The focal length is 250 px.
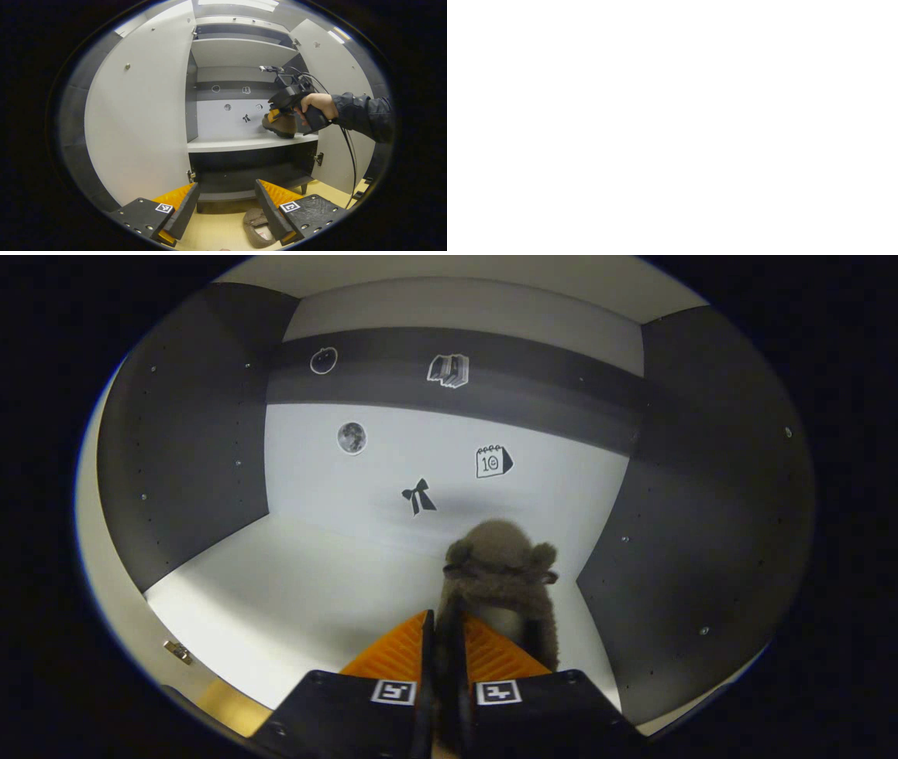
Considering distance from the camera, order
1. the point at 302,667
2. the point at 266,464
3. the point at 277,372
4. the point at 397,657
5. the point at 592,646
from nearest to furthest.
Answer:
the point at 397,657
the point at 302,667
the point at 592,646
the point at 277,372
the point at 266,464

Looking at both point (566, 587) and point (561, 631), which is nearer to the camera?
point (561, 631)

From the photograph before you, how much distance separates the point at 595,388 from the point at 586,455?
0.304ft

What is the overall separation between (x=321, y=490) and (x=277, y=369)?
224 mm

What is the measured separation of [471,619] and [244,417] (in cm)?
38.0

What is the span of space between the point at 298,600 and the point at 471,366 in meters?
0.33

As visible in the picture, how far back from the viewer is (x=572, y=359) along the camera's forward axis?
0.667ft

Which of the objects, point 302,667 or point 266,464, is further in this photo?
point 266,464

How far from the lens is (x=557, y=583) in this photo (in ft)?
1.00

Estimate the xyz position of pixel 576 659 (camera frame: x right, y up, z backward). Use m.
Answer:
(0.126, -0.168, -0.173)

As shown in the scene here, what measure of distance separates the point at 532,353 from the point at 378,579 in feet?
1.12

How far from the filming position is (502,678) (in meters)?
0.07

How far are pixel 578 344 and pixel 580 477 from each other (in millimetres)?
183

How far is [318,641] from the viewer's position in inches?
6.35

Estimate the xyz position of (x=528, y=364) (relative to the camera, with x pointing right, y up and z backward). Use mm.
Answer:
(87, 175, -217)

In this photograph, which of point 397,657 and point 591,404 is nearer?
point 397,657

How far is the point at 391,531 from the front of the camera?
31.9cm

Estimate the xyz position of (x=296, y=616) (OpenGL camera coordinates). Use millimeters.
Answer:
(-144, -118, -180)

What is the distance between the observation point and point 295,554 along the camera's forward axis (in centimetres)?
27.2

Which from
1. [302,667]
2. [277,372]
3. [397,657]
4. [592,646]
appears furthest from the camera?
[277,372]

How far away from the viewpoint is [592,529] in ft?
0.90

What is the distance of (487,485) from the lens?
27.8 centimetres

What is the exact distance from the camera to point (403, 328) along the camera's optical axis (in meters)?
0.21
